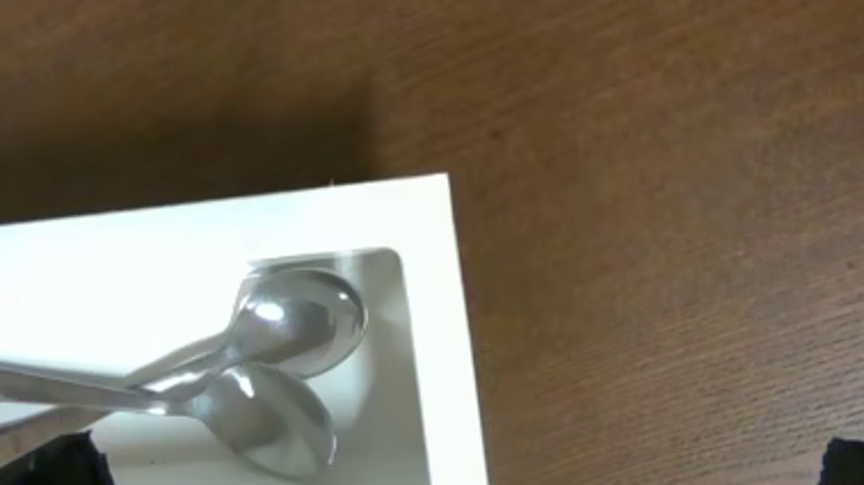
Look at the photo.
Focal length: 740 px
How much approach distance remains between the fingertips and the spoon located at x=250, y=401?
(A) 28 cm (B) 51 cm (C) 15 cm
(C)
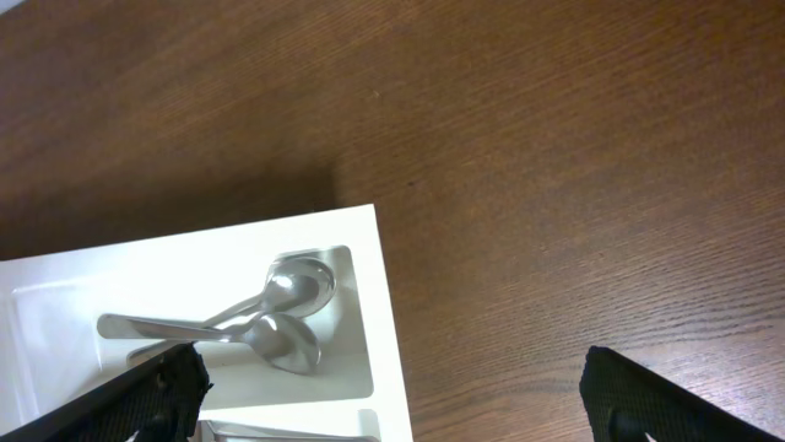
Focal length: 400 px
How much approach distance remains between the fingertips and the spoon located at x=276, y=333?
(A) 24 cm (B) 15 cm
(B)
